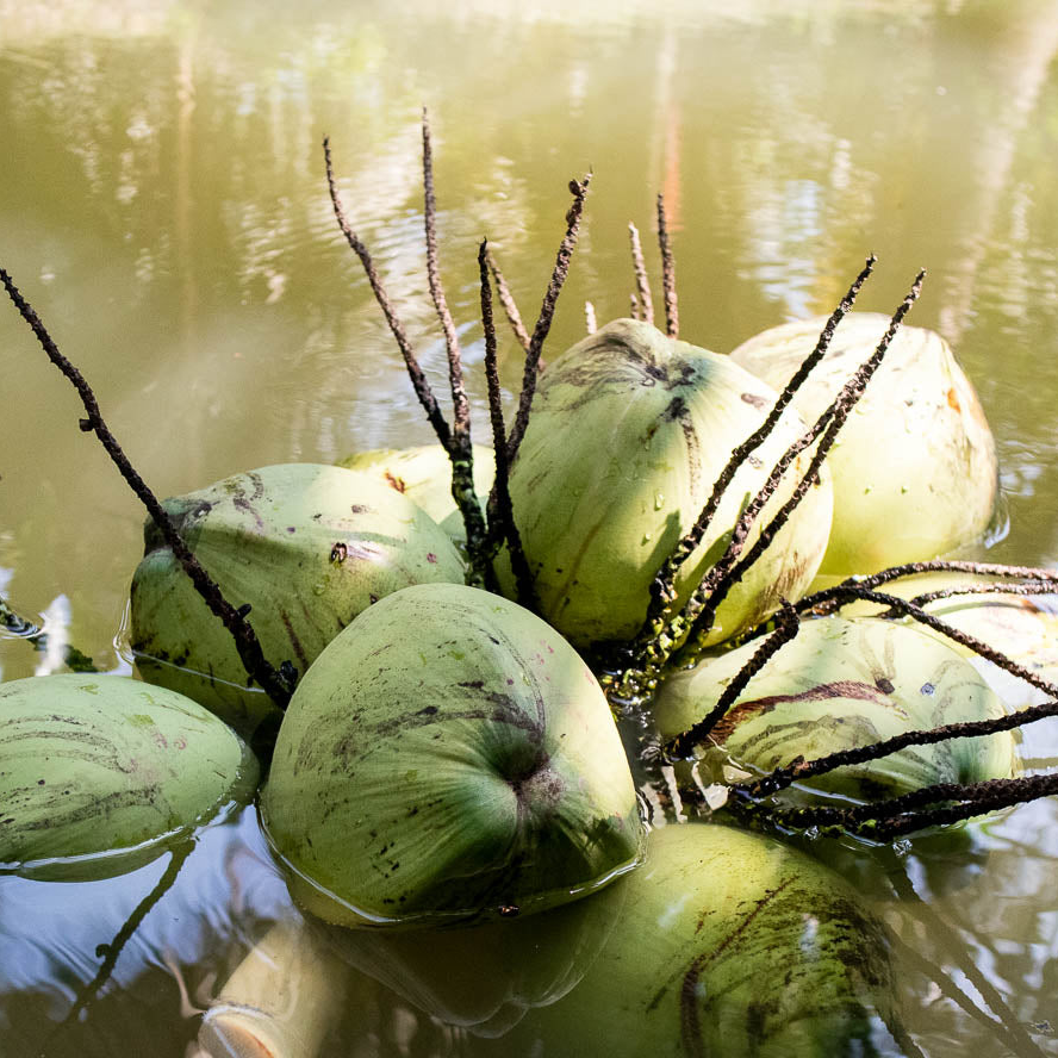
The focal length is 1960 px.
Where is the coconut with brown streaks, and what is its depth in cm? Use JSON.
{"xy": [448, 767], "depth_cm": 92.4}
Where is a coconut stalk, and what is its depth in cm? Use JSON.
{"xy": [405, 350], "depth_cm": 113.2}
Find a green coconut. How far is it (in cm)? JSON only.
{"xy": [54, 778], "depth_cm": 99.6}
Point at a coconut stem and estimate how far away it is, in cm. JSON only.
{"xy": [941, 735], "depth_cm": 97.4}
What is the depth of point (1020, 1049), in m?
0.980
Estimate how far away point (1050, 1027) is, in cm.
99.0
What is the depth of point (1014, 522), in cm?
140.6
